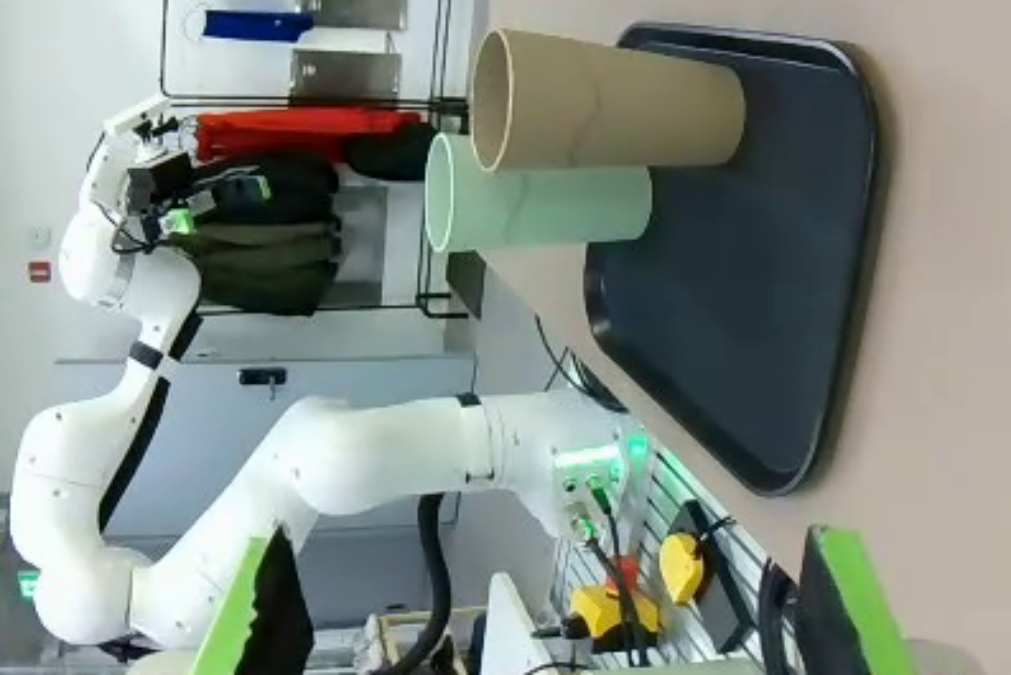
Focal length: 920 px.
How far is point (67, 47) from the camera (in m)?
3.776
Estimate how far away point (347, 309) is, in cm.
447.0
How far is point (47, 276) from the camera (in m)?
4.097
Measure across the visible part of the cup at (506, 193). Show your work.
Physical span ≈ 17.0 cm
Endpoints: (426, 193), (650, 193)
Span in the image = 650 - 426 = 224 px
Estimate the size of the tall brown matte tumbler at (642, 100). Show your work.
Physical span ≈ 17.0 cm
Endpoints: (472, 100), (742, 100)
Span in the image = 742 - 472 = 270 px
